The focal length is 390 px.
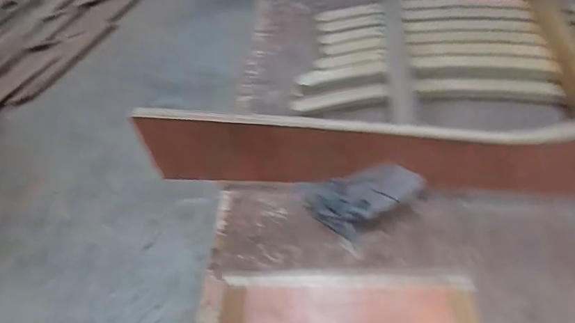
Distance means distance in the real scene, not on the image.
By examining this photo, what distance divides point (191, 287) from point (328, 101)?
0.874 m

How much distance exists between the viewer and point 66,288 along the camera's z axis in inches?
56.68

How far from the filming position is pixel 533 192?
638mm

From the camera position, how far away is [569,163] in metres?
0.575

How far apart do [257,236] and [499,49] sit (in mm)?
656

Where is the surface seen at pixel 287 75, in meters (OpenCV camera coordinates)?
(0.001, -0.206, 0.937)

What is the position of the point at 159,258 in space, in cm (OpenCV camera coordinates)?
(-47.3, 36.0, 145.1)

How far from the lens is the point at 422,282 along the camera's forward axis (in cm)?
30.6

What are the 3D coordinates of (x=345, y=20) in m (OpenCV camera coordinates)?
(0.131, -0.318, 0.884)

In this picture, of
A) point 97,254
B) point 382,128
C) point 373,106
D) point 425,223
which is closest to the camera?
point 382,128

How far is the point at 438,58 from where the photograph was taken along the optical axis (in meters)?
0.830

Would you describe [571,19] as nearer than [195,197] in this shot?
Yes

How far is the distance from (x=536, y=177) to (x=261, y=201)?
0.450 metres

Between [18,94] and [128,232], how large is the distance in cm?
72.4

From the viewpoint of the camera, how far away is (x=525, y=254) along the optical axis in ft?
2.029

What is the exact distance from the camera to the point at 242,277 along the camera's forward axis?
0.318 meters

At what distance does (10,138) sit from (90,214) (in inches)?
20.35

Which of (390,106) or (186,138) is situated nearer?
(186,138)

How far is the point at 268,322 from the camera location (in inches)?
11.35

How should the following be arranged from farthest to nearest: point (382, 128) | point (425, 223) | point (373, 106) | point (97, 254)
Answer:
point (97, 254) → point (373, 106) → point (425, 223) → point (382, 128)

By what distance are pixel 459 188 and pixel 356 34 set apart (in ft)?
1.458

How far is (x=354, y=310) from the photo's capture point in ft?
0.956

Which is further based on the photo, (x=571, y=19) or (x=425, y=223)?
(x=571, y=19)
